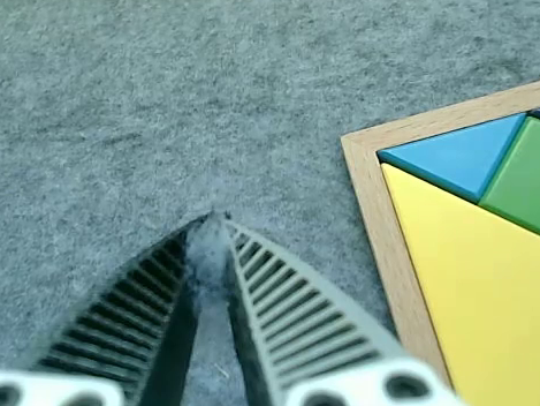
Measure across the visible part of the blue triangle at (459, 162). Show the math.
Actual size: about 2.3 cm
Edge pixels: (451, 132), (469, 199)
Size in pixels = sqrt((469 - 451)^2 + (199 - 132)^2) = 69 px
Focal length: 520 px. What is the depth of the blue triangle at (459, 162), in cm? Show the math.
Distance from the camera = focal length * actual size / size in pixels = 520 * 2.3 / 69 = 17.3 cm
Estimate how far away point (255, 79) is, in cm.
21.3
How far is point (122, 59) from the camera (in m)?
0.240
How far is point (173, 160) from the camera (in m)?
0.207
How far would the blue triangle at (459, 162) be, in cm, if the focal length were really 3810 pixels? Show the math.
Distance from the camera = focal length * actual size / size in pixels = 3810 * 2.3 / 69 = 127.0 cm
